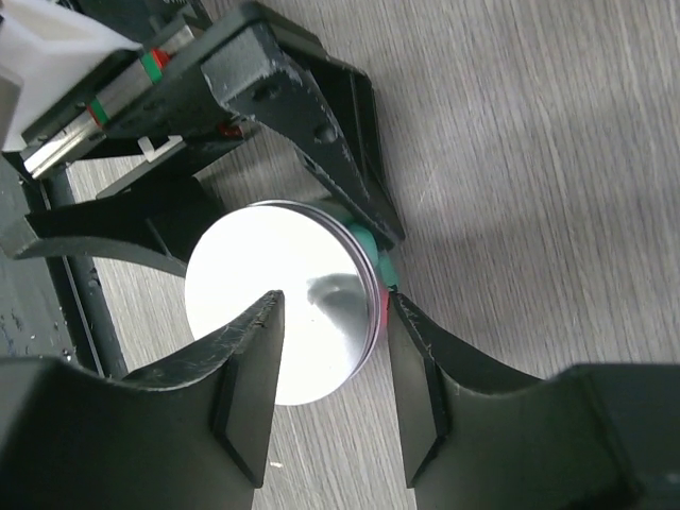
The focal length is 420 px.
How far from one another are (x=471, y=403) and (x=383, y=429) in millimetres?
195

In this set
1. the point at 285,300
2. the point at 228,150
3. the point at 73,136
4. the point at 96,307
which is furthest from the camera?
the point at 96,307

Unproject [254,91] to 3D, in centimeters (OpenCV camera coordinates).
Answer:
(-2.3, -4.3, 11.0)

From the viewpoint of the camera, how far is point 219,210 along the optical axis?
0.769 feet

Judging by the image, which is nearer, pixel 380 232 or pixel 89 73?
pixel 89 73

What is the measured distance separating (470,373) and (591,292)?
14.2cm

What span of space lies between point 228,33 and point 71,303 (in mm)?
275

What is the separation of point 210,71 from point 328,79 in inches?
2.54

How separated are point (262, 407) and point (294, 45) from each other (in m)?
0.100

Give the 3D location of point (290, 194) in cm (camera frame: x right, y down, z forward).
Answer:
(-2.8, -3.2, 22.6)

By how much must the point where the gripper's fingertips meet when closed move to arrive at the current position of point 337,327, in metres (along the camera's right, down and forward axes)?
(0.001, 0.009, 0.007)

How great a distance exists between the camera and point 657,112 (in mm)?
170

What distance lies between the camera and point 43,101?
11.8 centimetres

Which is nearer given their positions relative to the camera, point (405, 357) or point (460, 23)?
point (405, 357)

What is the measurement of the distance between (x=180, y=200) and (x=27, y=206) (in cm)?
15.9

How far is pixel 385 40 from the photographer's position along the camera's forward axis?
0.198 m

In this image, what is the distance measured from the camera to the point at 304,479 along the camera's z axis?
0.254m

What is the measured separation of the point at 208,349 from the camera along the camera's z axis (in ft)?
0.301

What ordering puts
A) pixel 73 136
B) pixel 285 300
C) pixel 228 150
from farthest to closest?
pixel 228 150, pixel 285 300, pixel 73 136

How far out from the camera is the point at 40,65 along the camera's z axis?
4.03 inches

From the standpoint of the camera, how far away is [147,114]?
4.87 inches

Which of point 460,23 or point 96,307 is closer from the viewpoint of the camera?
point 460,23

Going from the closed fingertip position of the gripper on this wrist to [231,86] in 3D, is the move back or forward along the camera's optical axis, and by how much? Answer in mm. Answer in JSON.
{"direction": "back", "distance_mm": 42}

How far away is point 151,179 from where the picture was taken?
19.3 centimetres

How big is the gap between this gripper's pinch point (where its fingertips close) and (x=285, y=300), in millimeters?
22

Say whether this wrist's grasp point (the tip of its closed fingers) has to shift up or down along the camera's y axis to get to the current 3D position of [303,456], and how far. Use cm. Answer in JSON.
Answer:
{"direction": "down", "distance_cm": 10.4}

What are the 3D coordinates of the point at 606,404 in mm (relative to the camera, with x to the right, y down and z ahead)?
(21, 12, 33)
